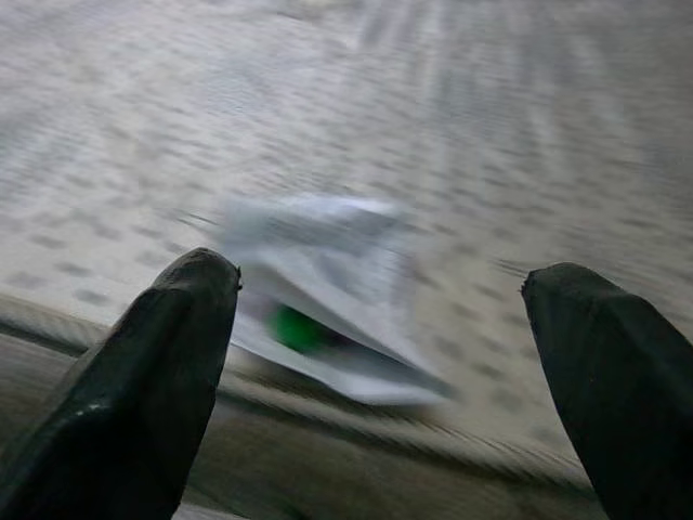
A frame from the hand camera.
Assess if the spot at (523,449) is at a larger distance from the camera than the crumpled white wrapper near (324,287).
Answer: Nope
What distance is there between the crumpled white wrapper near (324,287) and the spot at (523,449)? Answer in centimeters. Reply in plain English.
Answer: That's roughly 9.4 centimetres.
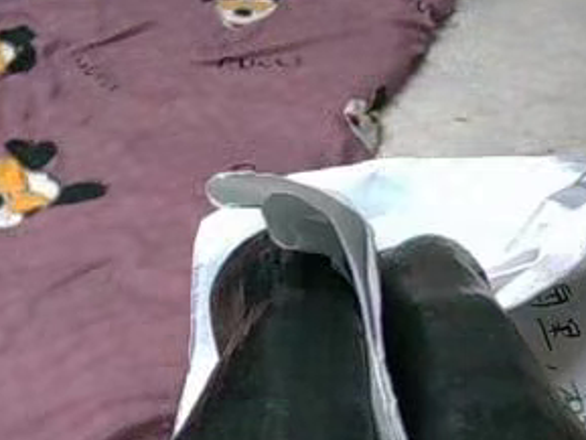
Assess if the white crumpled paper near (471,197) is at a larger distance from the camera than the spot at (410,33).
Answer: Nope
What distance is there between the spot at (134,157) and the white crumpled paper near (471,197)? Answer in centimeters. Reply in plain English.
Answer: That's roughly 72.8 centimetres.
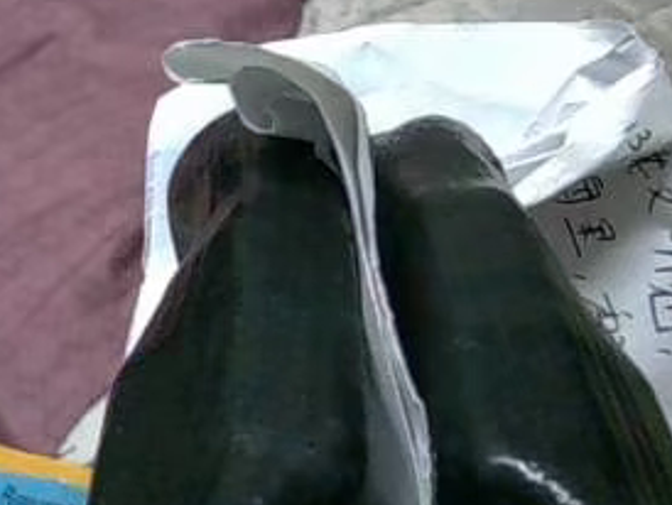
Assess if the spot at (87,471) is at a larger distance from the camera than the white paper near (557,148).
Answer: Yep
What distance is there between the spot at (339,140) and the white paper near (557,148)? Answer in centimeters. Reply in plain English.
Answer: That's roughly 4.1 centimetres.
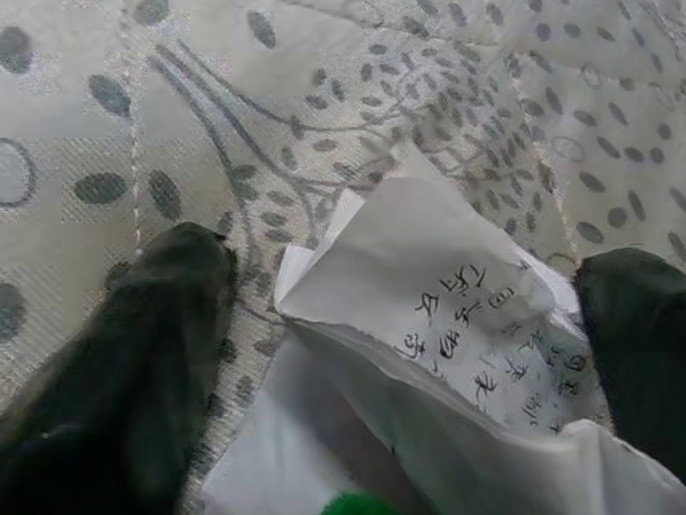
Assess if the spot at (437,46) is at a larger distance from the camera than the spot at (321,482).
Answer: Yep
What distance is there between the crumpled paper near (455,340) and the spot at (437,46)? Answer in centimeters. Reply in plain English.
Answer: That's roughly 7.8 centimetres.
